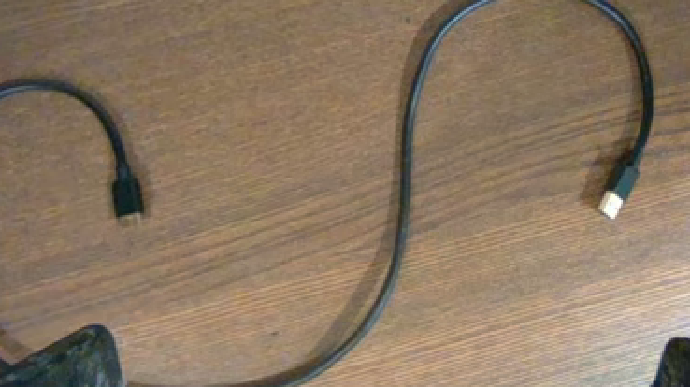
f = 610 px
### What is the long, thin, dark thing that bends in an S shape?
It is a black cable.

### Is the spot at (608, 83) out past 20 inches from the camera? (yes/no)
no

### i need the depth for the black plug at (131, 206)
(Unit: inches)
approximately 13.8 inches

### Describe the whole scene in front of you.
A brown surface with wood grain fills the view, and a black cable curves across it with a connector on the left and another on the right. Dark shapes, likely the gripper's fingers, poke in at the bottom corners. The surface is otherwise mostly clear.

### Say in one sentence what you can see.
A black cable with a plug at each visible end lies in loose curves on a brown wood-grain surface.

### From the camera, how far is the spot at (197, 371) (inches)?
approximately 13.7 inches

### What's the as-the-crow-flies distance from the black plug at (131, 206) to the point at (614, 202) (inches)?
approximately 10.6 inches

